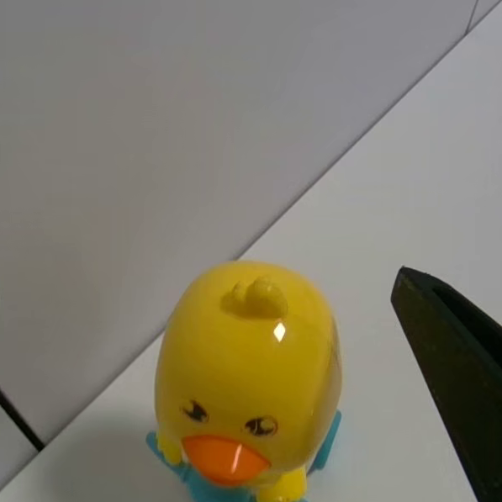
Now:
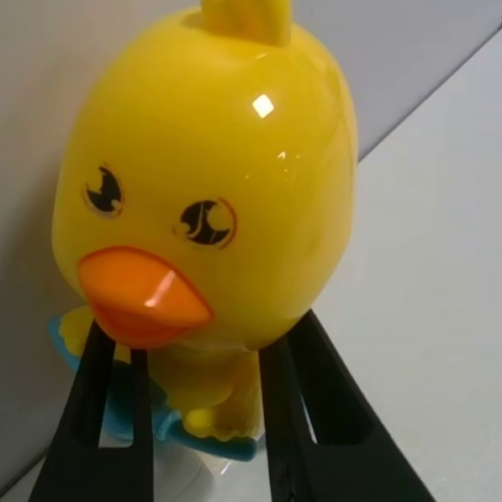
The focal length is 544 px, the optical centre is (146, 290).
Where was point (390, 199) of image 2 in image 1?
[358, 192]
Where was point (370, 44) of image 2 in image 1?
[332, 81]
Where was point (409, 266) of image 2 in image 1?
[366, 246]
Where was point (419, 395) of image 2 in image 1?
[362, 339]
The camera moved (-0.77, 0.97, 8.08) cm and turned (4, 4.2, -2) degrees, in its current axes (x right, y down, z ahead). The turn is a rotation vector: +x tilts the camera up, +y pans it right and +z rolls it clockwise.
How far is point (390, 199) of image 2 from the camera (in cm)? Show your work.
Match in image 1: (358, 192)
Lens distortion: small
Without the rotation = (358, 192) rotated by (-4, -4.2, 2) degrees = (314, 239)
Parallax in x = 314 - 390 = -76 px
Pixels from centre = 314 - 146 = 168 px
Depth = (focal length * move right - pixels from centre * move ahead) / parallax = (544 * (-0.77) - 168 * 8.08) / (-76) = (-418.88 - 1357.44) / (-76) = -1776.32 / (-76) = 23.4 cm
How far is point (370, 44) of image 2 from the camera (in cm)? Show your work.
Match in image 1: (332, 81)
Lens distortion: small
Without the rotation = (332, 81) rotated by (-4, -4.2, 2) degrees = (291, 133)
Parallax in y = 133 - 44 = 89 px
Pixels from centre = 133 - 290 = -157 px
Depth = (focal length * move down - pixels from centre * move ahead) / parallax = (544 * 0.97 - (-157) * 8.08) / 89 = (527.68 - (-1268.56)) / 89 = 1796.24 / 89 = 20.2 cm
